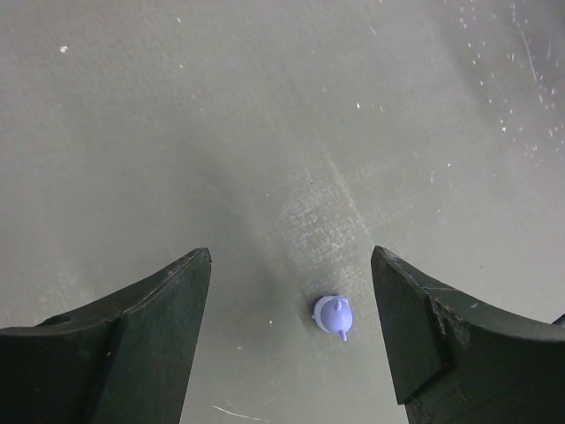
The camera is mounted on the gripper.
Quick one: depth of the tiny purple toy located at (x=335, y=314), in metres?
0.180 metres
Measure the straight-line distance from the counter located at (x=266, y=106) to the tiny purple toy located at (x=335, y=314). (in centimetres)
12.4 centimetres
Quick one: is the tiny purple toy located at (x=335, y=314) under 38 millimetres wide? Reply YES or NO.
YES
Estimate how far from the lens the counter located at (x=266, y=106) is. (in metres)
0.204 metres
